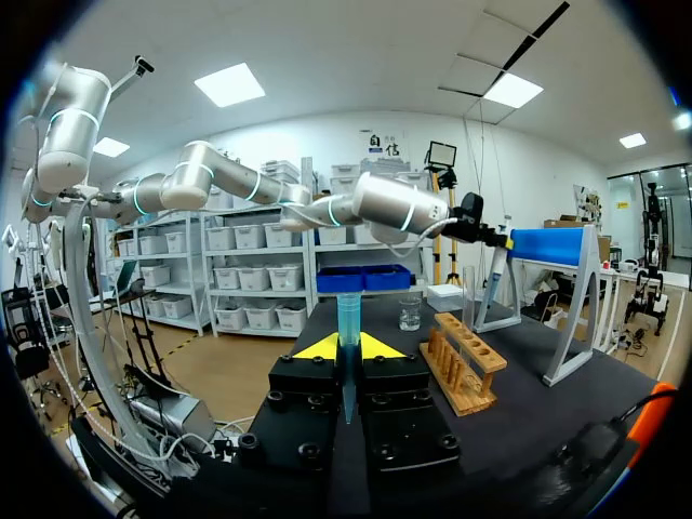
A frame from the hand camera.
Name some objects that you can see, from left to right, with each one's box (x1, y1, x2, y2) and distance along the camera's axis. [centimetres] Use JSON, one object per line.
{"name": "metal shelving unit", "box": [107, 212, 211, 335], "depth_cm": 257.3}
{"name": "white storage bin", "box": [163, 295, 192, 319], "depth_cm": 217.0}
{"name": "white box", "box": [165, 231, 187, 253], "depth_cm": 203.6}
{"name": "white storage bin", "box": [207, 227, 236, 251], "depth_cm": 207.1}
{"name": "white storage bin", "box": [213, 267, 240, 290], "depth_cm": 215.0}
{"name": "white storage bin", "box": [234, 225, 266, 250], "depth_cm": 210.1}
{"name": "white storage bin", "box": [238, 267, 270, 291], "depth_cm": 208.3}
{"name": "white storage bin", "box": [244, 302, 277, 330], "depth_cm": 212.4}
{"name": "white storage bin", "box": [263, 223, 300, 248], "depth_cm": 207.3}
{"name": "white storage bin", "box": [266, 264, 304, 291], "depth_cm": 206.3}
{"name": "white storage bin", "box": [276, 304, 307, 332], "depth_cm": 210.8}
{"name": "blue storage bin", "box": [316, 267, 364, 293], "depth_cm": 202.3}
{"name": "white storage bin", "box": [318, 226, 347, 245], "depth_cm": 208.1}
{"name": "blue storage bin", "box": [363, 265, 411, 291], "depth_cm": 198.8}
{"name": "white storage bin", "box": [395, 172, 432, 191], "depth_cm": 199.3}
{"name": "wooden test tube rack", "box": [420, 314, 507, 416], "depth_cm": 27.1}

